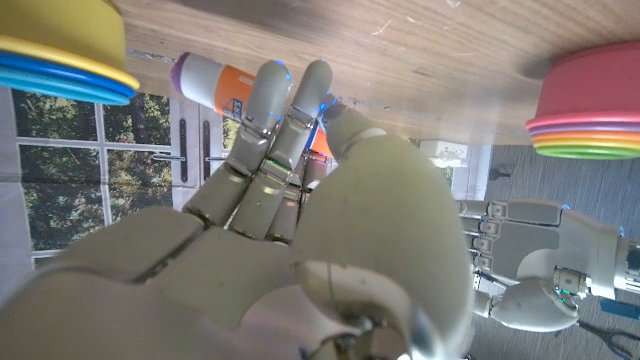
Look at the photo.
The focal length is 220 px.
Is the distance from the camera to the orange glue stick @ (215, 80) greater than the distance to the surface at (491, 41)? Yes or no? No
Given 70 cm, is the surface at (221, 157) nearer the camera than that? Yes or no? Yes
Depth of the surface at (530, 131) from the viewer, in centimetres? Roughly 17.5 cm
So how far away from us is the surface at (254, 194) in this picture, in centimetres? Roughly 9.8 cm
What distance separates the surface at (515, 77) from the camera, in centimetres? Roughly 19.8 cm
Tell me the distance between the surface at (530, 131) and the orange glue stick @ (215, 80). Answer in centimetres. Roughly 22.6 cm
